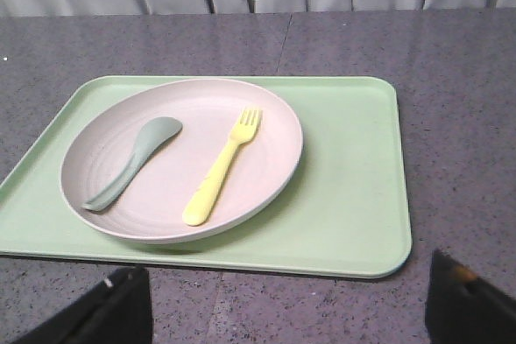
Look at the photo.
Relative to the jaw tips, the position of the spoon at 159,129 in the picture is higher.
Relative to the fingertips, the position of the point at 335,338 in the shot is lower.
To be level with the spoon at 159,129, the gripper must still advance 13 inches.
